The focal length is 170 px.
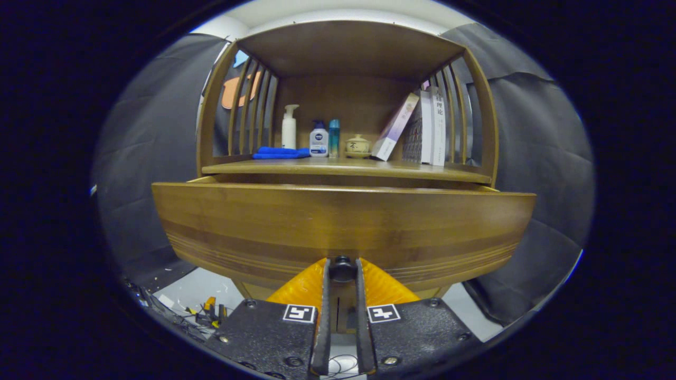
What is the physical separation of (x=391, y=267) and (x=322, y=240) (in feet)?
0.253

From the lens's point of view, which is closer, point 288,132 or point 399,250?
point 399,250

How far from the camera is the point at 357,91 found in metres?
0.554

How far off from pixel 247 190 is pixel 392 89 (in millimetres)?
687

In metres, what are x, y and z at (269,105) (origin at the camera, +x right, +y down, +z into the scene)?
(-0.276, -0.373, 0.512)

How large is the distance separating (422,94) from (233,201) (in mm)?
557

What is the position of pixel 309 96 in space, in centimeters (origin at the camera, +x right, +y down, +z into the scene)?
(-13.1, -43.2, 56.2)

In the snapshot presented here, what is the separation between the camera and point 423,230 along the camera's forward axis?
0.456 ft

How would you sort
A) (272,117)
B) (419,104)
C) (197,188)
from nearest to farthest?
(197,188) < (419,104) < (272,117)

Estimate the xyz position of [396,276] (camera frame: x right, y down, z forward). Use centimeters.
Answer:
(5.7, 10.3, 15.3)

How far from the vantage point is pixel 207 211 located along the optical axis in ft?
0.447

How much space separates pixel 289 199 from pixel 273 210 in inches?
0.76

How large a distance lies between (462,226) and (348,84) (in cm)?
67.1

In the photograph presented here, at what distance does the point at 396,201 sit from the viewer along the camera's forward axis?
0.431 ft

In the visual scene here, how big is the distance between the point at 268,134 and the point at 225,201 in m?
0.499

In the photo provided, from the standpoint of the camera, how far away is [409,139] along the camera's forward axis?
518 millimetres

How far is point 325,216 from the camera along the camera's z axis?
135 millimetres

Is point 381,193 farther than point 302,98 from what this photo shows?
No

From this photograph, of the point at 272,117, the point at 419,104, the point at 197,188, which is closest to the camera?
the point at 197,188

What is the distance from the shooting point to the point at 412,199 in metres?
0.131

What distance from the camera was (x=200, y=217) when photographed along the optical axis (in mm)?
138

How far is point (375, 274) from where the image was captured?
0.112 m

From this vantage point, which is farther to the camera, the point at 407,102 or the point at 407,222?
the point at 407,102
